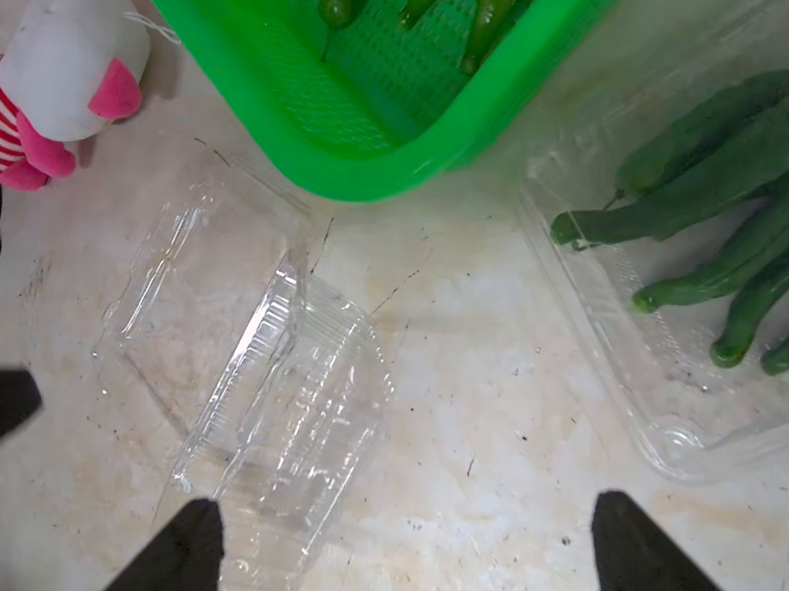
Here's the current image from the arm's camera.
Q1. After a horizontal flip of this photo, the gripper would be on which side of the pink-and-white plush: left or right?
A1. left

Q2. If the camera swivels sideways, in which direction, left or right, does the container seen at 250,353 get centred before it is lost?
A2. left

